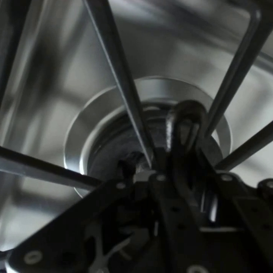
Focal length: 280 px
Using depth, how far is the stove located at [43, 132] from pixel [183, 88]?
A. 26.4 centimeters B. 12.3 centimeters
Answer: B. 12.3 centimeters
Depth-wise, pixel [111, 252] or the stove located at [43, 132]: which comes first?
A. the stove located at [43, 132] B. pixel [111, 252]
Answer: B. pixel [111, 252]
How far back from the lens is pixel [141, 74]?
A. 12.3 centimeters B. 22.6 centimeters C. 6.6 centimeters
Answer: B. 22.6 centimeters
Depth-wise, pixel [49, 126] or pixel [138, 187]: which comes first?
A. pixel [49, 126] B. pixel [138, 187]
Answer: B. pixel [138, 187]
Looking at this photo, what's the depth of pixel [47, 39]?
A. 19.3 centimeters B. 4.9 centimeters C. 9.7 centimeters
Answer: A. 19.3 centimeters
